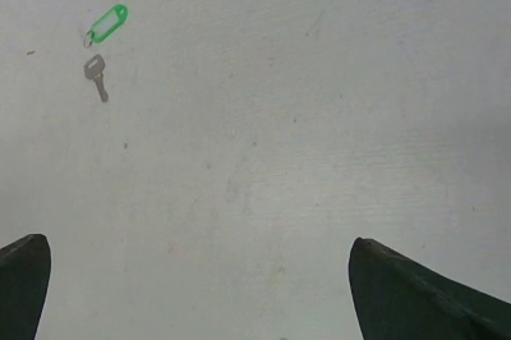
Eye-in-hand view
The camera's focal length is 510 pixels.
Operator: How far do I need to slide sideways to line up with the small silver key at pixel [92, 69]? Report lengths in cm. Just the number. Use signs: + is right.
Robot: -11.3
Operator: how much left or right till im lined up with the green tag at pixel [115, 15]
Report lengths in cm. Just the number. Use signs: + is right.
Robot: -8.9
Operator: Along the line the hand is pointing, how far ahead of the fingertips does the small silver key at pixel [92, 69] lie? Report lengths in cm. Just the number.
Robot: 33.2
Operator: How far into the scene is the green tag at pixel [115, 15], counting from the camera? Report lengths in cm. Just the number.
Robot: 50.0
